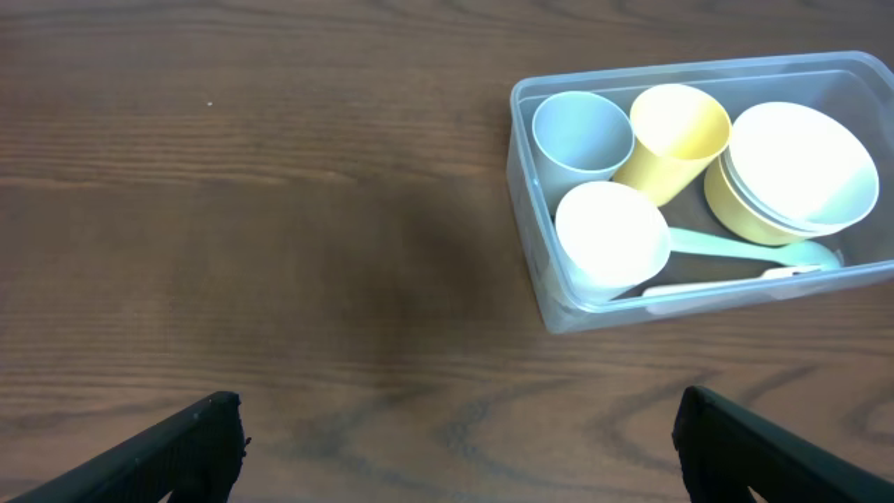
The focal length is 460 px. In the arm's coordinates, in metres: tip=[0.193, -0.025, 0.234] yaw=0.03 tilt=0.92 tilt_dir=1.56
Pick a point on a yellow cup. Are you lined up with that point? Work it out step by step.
Yellow cup: pixel (680, 123)
Where the gripper would land if lowered vertically: (425, 456)
Offset right in the picture: about 0.196 m
Offset up in the picture: about 0.246 m
Picture right, in the arm's axes = (cos(yaw), sin(yaw)) = (cos(0.03), sin(0.03)) = (1.000, 0.030)
Picture up, in the arm's axes = (-sin(yaw), cos(yaw)) = (-0.030, 1.000)
Move = offset right * picture right + offset up * picture up = 0.196 * (1.000, 0.030) + 0.246 * (-0.030, 1.000) = (0.189, 0.252) m
Goal = tip + move = (0.193, -0.025) + (0.189, 0.252) = (0.382, 0.227) m
Distance to move = sqrt(0.189^2 + 0.252^2) = 0.315 m
Lined up (within 0.02 m)? 0.315 >= 0.02, so no
